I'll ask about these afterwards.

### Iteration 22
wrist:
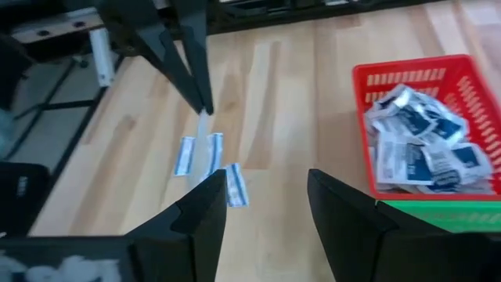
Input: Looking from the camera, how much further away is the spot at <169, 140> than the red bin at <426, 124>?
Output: 5.4 inches

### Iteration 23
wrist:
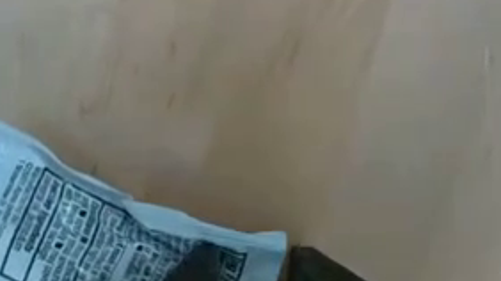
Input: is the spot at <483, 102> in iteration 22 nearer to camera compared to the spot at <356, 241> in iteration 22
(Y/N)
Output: N

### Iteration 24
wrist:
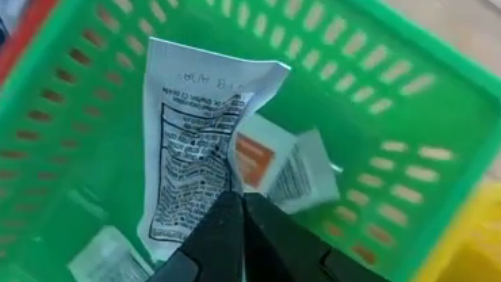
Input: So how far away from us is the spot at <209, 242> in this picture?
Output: 3.0 inches
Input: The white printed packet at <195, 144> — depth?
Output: 3.8 inches
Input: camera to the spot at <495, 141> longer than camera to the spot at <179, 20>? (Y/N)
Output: N
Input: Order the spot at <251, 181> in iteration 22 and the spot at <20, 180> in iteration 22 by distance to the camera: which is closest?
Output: The spot at <251, 181> in iteration 22

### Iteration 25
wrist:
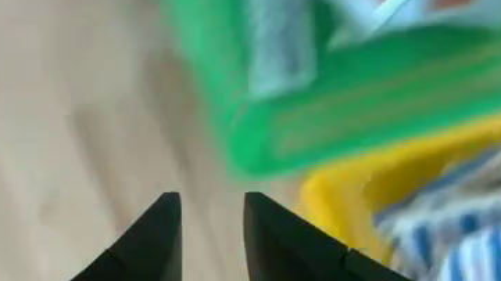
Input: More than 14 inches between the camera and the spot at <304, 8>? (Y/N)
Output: N

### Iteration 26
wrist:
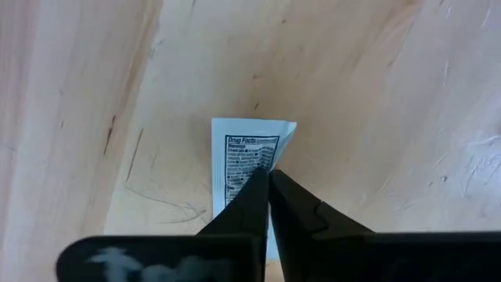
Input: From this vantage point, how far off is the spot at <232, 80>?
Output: 3.3 inches
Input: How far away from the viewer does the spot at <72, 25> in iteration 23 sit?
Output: 4.1 inches
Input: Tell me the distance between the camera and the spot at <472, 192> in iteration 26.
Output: 3.6 inches
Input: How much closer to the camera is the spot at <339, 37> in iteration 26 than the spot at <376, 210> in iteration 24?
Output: 2.4 inches
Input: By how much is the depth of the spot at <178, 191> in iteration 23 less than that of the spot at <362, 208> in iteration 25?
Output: 4.1 inches
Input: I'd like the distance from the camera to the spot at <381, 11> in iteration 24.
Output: 4.5 inches
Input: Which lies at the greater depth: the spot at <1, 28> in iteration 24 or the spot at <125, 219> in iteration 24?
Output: The spot at <125, 219> in iteration 24
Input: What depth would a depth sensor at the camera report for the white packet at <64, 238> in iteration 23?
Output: 4.0 inches
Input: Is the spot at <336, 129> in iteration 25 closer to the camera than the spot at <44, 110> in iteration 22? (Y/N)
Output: Y
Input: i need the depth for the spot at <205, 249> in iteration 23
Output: 4.0 inches
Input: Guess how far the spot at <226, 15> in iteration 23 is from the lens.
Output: 4.1 inches
